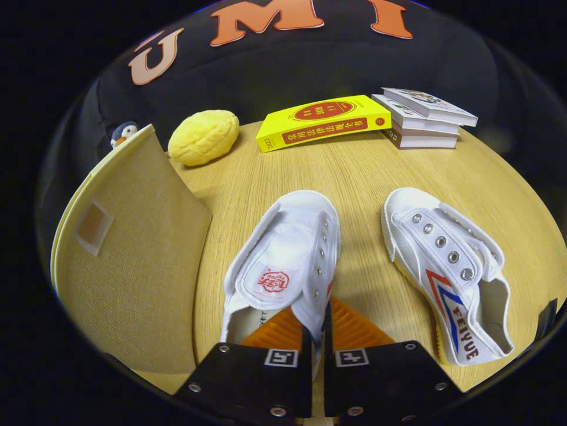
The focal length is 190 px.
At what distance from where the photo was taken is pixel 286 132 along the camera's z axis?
0.331 meters

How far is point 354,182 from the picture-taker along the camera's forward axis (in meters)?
0.260

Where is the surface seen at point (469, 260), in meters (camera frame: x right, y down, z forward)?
(0.124, 0.036, 0.081)

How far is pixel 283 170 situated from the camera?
0.317 meters

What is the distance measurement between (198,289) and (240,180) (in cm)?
20.8

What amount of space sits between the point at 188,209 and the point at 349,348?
21.6cm

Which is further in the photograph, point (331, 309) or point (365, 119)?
point (365, 119)

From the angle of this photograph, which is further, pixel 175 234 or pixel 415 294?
pixel 175 234

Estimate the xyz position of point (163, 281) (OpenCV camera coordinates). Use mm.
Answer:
(-115, 70, 144)

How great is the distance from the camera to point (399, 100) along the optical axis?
1.090 ft

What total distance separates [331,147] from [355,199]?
0.160 m

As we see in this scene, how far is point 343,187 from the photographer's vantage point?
25.7 cm

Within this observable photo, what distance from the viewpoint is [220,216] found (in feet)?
0.882

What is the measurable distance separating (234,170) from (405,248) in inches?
12.45

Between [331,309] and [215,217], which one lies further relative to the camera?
[215,217]

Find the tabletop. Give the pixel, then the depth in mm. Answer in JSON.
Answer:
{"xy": [358, 171], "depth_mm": 275}

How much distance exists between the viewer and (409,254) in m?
0.132

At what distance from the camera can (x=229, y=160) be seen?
38.6cm
